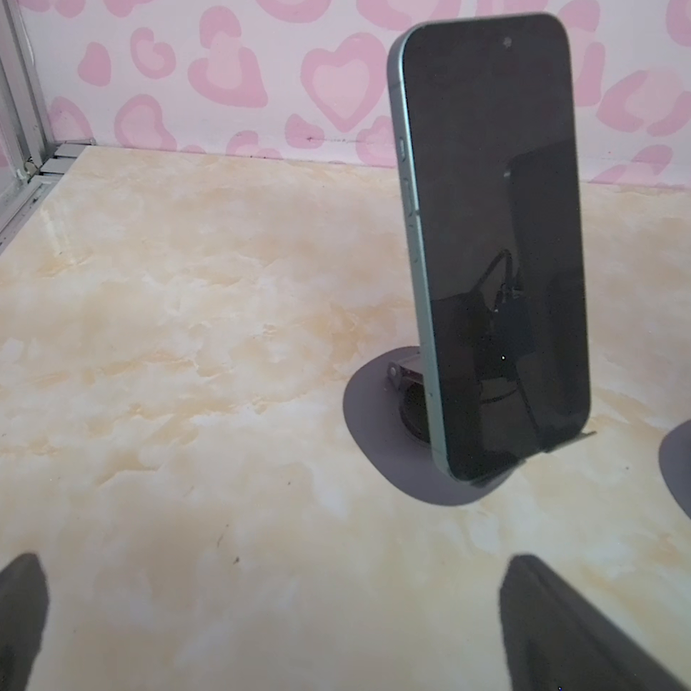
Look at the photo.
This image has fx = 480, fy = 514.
Would turning the camera to the right make the phone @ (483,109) drift toward the edge of the frame?
no
In a selfie-style mirrored version of this photo, is the phone on the right side?
no
